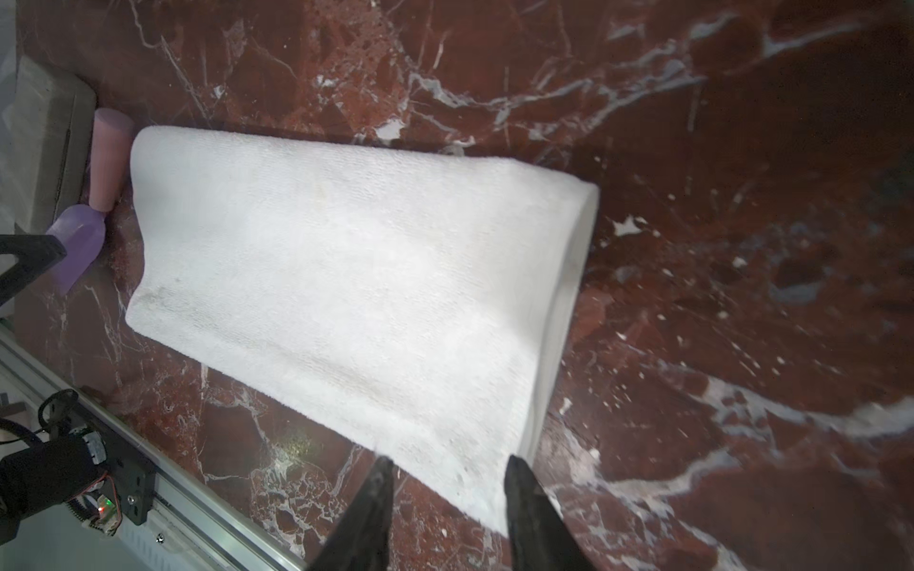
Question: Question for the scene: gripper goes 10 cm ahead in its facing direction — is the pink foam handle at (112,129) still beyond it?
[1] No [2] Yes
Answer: 2

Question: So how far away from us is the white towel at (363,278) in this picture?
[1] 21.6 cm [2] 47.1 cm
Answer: 1

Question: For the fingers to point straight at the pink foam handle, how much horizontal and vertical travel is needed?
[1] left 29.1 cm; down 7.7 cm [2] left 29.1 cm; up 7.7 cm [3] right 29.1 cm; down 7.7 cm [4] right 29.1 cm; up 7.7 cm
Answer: 2

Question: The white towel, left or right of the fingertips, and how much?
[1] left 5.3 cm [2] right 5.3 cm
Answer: 1

